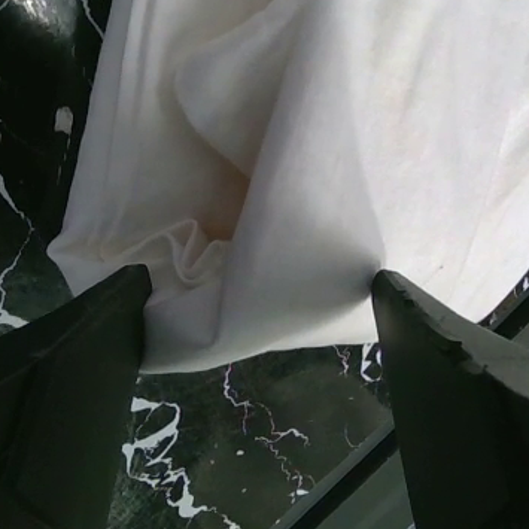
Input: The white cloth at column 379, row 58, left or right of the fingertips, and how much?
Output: Right 3 cm.
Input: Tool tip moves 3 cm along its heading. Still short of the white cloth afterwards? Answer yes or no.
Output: Yes.
